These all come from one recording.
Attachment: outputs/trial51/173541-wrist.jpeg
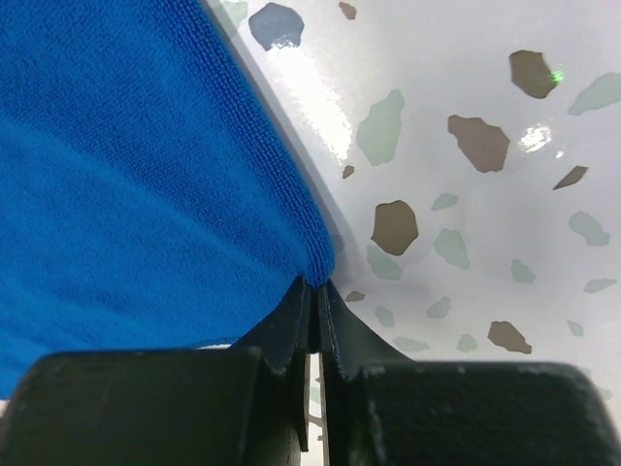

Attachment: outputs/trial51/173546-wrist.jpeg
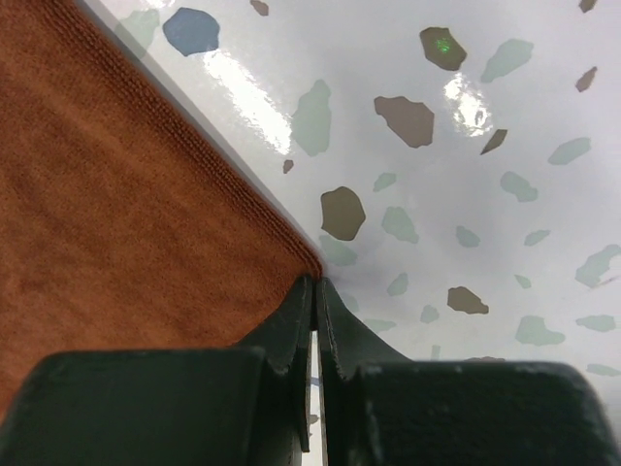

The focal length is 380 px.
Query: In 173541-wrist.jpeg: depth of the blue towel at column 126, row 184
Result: 14.4cm.
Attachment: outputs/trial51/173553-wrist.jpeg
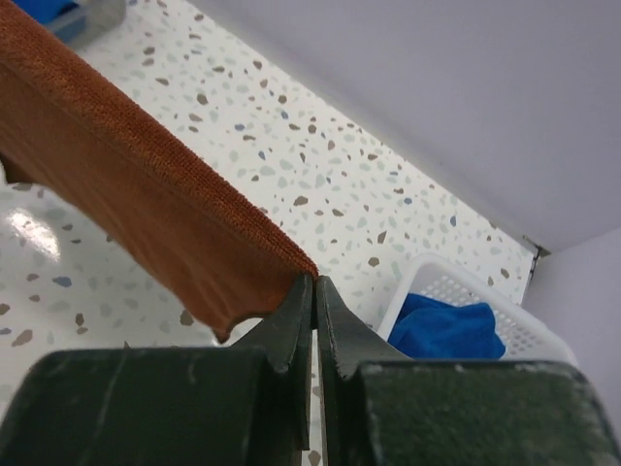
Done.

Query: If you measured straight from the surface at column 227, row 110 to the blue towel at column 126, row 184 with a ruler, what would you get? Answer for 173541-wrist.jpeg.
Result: 5.5cm.
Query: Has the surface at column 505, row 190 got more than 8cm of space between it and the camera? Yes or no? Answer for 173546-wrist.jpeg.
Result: Yes.
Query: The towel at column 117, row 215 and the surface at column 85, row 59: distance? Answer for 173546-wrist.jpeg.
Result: 5.2cm.
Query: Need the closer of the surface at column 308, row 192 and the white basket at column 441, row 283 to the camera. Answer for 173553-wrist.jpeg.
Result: The white basket at column 441, row 283.
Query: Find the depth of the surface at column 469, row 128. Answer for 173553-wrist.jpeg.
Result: 61.2cm.
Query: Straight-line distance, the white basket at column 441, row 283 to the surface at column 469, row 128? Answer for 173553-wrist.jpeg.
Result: 27.5cm.
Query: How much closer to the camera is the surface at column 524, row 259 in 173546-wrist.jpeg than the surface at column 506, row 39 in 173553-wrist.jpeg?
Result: 35.5cm.
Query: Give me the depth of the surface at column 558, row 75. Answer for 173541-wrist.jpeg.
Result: 9.5cm.
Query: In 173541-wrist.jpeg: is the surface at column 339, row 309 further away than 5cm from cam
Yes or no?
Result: Yes.
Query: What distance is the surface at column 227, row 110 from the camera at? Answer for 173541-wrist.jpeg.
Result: 11.9cm.
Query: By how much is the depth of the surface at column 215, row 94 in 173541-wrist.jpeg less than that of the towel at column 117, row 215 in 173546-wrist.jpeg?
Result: 2.2cm.
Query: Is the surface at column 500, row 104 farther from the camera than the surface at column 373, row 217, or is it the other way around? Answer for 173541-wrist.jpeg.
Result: The surface at column 373, row 217.
